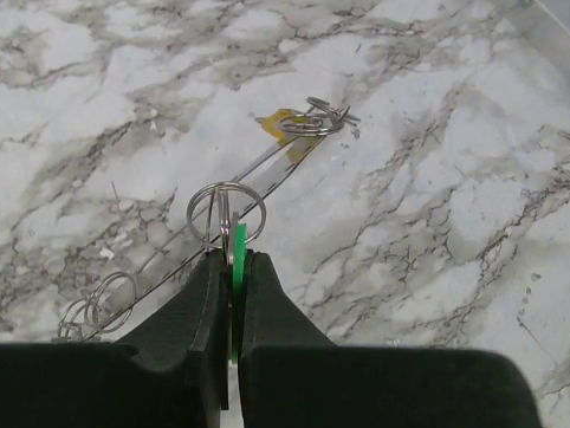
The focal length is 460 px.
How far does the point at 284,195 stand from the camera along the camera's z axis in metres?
0.310

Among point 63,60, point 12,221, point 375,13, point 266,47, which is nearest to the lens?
point 12,221

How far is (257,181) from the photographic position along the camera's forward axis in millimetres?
307

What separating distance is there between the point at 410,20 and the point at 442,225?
15.7 cm

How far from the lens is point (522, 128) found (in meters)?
0.362

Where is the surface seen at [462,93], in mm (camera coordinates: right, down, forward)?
(134, -91, 354)

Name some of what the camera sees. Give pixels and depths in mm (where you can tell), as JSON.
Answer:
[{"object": "yellow key", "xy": [271, 122], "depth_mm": 316}, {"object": "grey keyring", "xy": [306, 127]}, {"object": "green key", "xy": [239, 240], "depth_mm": 136}]

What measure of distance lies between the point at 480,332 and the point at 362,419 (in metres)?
0.331

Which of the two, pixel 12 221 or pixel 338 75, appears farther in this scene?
pixel 338 75

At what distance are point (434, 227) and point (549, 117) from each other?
138 mm

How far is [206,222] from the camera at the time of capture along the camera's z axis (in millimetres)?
295

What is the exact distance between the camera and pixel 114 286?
0.906ft

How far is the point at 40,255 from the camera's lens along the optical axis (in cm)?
26.9

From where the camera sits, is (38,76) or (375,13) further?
(375,13)

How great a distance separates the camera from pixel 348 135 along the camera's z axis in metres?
0.327

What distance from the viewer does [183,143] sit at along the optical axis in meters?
0.299

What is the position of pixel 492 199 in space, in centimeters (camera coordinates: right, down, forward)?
(15.1, -1.1, 34.6)

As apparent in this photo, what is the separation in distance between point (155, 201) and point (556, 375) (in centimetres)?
30.2
